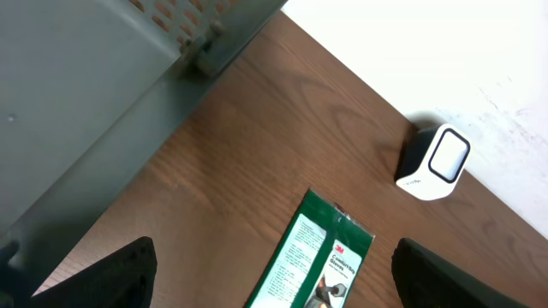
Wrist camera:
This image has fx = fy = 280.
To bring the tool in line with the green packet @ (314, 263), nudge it right.
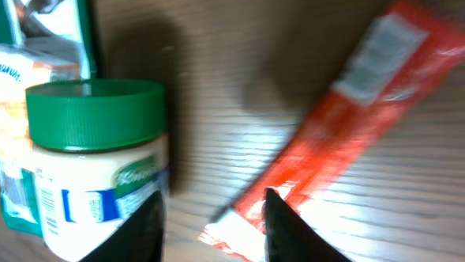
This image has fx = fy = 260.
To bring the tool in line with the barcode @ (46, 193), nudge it left.
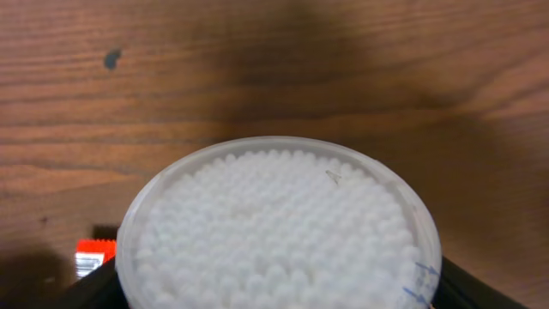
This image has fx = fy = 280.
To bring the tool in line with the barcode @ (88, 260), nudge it left.
